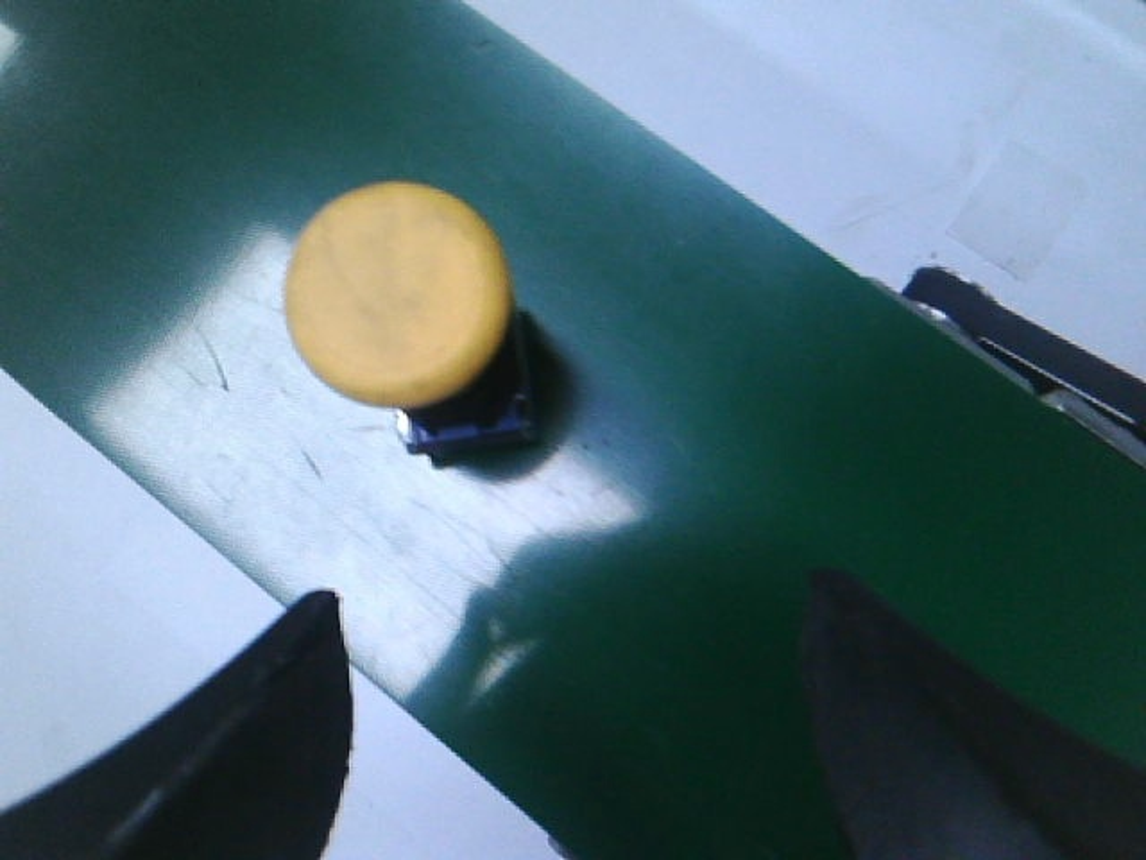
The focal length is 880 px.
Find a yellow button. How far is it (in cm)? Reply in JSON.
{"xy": [400, 294], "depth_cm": 13.5}
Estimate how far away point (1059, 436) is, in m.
0.205
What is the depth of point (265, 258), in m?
0.220
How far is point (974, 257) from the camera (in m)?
0.285
